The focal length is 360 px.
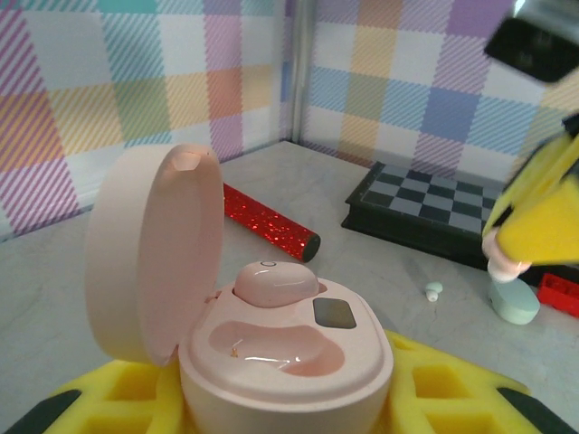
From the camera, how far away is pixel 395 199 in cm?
51.7

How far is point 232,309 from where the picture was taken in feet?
0.250

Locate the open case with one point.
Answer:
[298, 362]

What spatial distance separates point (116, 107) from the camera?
20.49 inches

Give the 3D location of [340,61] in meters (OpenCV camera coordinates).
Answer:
(0.120, -0.335, 0.752)

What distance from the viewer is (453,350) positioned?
0.341 m

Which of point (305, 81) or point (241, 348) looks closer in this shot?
point (241, 348)

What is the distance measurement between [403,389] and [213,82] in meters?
0.666

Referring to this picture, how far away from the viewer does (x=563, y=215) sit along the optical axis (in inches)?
5.22

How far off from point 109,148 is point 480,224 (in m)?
0.542

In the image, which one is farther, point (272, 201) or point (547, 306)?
point (272, 201)

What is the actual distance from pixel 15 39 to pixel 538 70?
509 millimetres

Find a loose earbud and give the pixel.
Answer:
[434,289]

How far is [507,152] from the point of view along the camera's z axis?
62.2cm

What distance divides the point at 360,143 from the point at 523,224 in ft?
2.224

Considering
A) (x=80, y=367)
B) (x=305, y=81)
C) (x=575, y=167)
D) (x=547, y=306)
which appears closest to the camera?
(x=575, y=167)

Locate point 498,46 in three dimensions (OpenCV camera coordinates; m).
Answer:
(0.107, -0.086, 0.175)

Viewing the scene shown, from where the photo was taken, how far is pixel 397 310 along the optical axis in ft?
1.255

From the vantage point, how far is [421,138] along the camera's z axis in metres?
0.708
